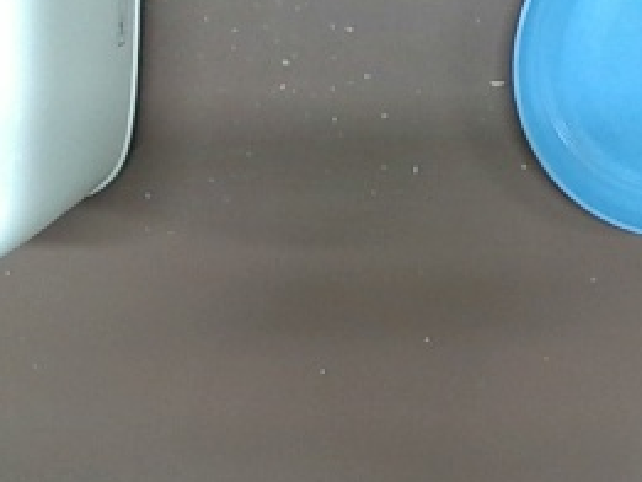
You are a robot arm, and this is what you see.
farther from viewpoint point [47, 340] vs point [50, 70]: Point [47, 340].
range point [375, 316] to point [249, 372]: 8.7 cm.
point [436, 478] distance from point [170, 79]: 29.7 cm.
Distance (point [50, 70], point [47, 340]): 24.2 cm.
